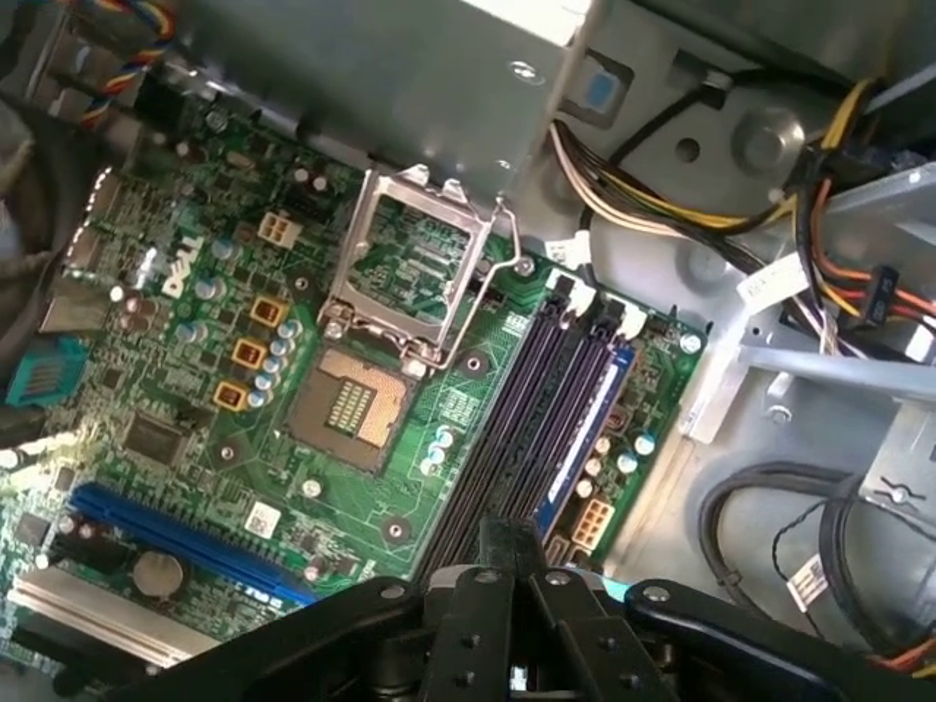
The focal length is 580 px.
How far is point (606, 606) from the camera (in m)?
0.107
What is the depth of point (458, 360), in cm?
22.9
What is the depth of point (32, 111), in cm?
14.7
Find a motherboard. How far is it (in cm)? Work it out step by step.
Pixel: (332, 373)
Edge pixels: (80, 370), (611, 541)
Size in the image = sqrt((611 - 80)**2 + (541 - 370)**2) = 558 px
True size ~ 22.6 cm
Depth = focal length * true size / size in the image = 580 * 22.6 / 558 = 23.5 cm
